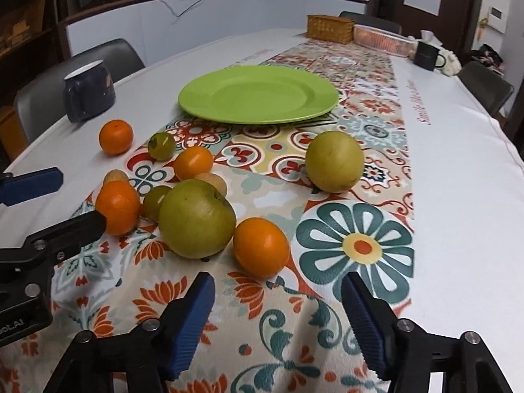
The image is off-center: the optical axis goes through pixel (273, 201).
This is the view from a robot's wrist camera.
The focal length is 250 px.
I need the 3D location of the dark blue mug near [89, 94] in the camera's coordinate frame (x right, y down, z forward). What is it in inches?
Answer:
(-11.7, -7.1, 10.9)
